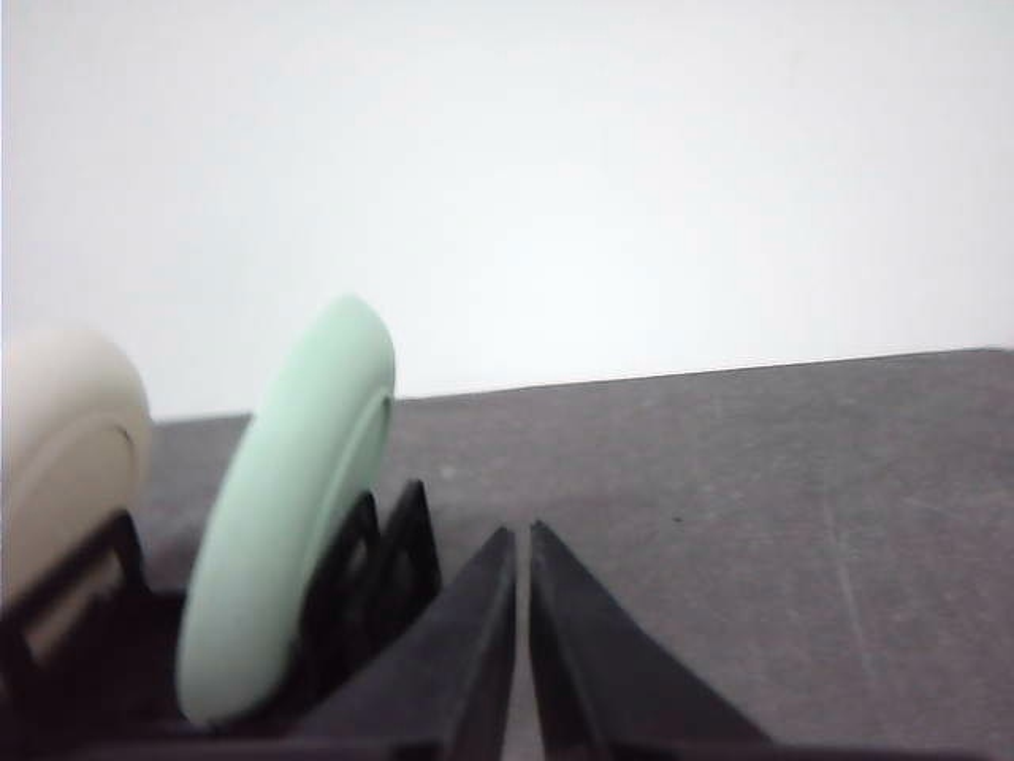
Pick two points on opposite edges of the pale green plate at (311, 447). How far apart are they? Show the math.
Actual size ≈ 17.9 cm
Edge pixels: (190, 719), (373, 312)
Apparent size = √((373 − 190)² + (719 − 312)²) = 446 px
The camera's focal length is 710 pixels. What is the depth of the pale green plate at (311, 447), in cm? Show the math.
Depth = focal length × actual size ÷ apparent size = 710 × 17.9 ÷ 446 = 28.5 cm
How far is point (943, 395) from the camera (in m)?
0.607
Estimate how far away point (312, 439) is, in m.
0.267
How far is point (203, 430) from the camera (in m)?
0.741
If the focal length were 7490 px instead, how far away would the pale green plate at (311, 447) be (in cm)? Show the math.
Depth = focal length × actual size ÷ apparent size = 7490 × 17.9 ÷ 446 = 300.6 cm
